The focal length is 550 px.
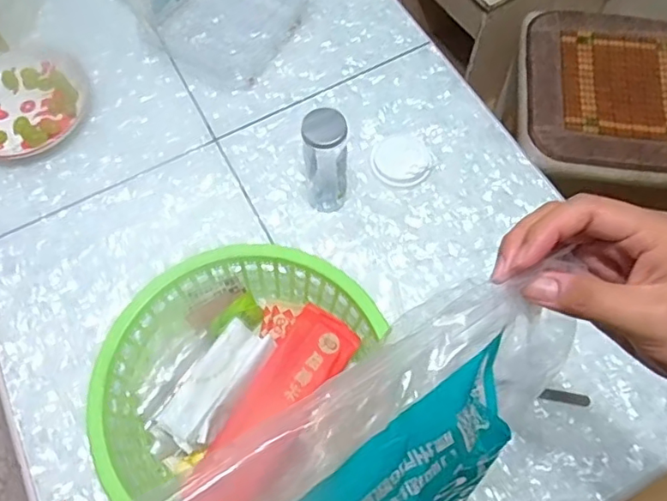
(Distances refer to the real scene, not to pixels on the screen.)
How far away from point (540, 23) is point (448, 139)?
64.3 centimetres

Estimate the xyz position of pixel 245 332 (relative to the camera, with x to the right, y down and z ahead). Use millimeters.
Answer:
(-101, 94, 634)

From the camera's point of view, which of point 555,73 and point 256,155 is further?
point 555,73

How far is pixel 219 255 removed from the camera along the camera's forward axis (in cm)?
64.7

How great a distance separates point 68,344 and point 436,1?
4.197 feet

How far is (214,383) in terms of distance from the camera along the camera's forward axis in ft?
2.021

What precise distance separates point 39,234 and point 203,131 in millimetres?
279

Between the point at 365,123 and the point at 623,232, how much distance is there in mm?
587

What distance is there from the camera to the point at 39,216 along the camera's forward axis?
0.780 metres

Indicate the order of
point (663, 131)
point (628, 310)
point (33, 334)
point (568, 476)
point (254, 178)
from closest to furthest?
1. point (628, 310)
2. point (568, 476)
3. point (33, 334)
4. point (254, 178)
5. point (663, 131)

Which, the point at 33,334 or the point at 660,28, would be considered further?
the point at 660,28

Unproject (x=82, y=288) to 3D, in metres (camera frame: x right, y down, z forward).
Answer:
(-0.340, 0.052, 0.736)

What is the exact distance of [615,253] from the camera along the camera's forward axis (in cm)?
30.1

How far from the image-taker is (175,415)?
1.968 feet

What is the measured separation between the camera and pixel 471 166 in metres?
0.807

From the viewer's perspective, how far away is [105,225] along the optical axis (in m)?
0.775

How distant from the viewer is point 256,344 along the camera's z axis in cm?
63.9

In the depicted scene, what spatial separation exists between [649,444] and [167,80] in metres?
0.828

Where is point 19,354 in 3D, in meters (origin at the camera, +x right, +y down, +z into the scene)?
(-0.405, 0.134, 0.699)

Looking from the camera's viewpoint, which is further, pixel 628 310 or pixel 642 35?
pixel 642 35

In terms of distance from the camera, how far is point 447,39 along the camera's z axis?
1598 millimetres

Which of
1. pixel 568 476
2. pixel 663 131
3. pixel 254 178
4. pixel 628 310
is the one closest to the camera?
pixel 628 310

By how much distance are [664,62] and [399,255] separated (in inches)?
35.20
